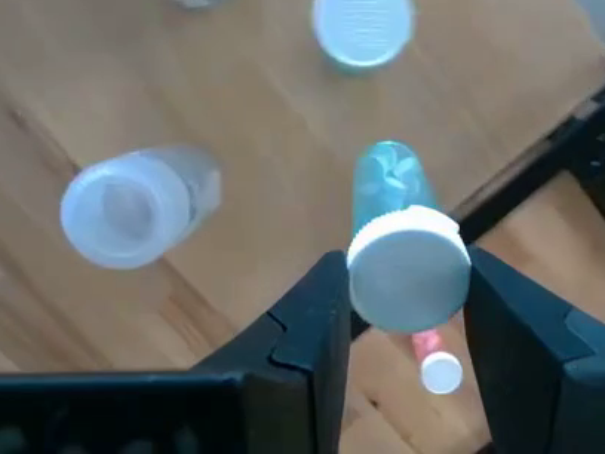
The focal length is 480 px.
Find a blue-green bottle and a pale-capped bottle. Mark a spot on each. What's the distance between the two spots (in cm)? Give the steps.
Blue-green bottle: at (387, 187), depth ≈ 11.7 cm
Pale-capped bottle: at (364, 18), depth ≈ 13.0 cm
Gap in the image plane ≈ 4.6 cm
Depth gap = 13.0 - 11.7 = 1.3 cm
Distance = sqrt(gap in the image plane^2 + depth gap^2) = sqrt(4.6^2 + 1.3^2) = 4.8 cm
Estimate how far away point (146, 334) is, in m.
0.358
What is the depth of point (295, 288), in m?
0.083
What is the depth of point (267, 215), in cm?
19.9
